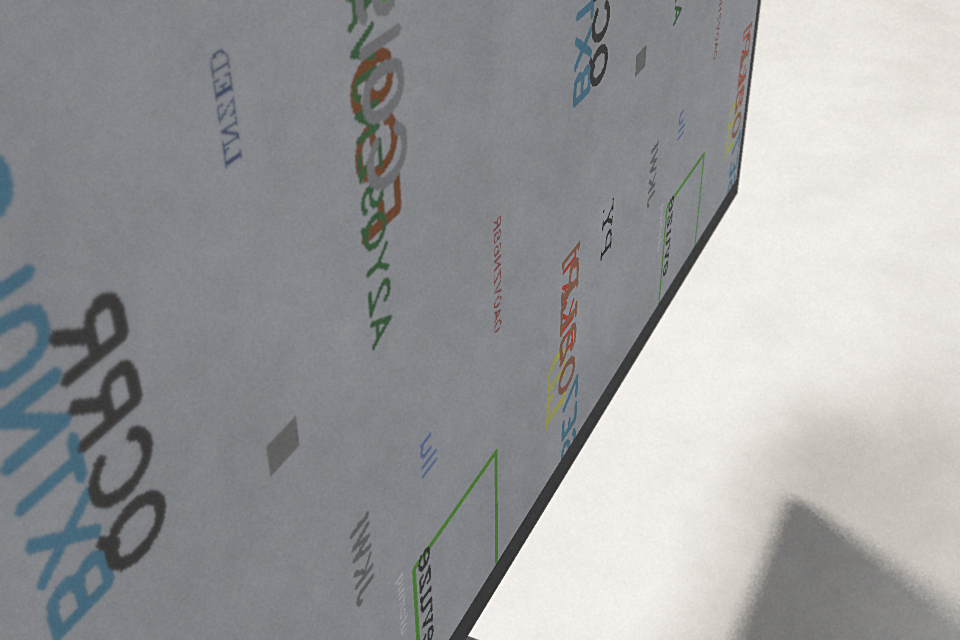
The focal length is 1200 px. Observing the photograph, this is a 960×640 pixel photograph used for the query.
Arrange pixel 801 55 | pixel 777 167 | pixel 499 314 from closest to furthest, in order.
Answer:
pixel 499 314, pixel 777 167, pixel 801 55

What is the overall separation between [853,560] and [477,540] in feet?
0.894

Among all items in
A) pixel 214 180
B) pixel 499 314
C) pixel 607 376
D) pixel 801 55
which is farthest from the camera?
pixel 801 55

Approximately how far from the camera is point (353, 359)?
21.4 centimetres

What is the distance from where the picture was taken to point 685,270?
17.88 inches

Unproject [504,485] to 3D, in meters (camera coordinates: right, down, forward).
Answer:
(0.006, 0.043, 0.311)

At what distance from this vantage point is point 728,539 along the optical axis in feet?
1.728

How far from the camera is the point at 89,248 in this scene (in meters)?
0.143

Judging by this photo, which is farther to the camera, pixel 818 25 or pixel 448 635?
pixel 818 25

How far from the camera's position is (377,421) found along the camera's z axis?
0.230m

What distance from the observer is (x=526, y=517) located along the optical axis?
0.337m

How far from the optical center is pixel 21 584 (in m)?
0.146

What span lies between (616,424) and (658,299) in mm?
182

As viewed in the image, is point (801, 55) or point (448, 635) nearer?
point (448, 635)

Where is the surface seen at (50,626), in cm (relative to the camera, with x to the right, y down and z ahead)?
(-5.5, 3.9, 15.3)

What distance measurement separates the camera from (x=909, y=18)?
1062 millimetres

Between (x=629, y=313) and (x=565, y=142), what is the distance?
4.27 inches

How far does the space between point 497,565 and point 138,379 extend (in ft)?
0.596

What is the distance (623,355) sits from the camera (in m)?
0.395

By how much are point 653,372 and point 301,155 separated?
1.527ft

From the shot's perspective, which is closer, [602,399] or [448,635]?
[448,635]

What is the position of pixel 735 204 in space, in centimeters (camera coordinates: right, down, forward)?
(16.7, -7.5, 78.1)

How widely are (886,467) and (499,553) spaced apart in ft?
1.010
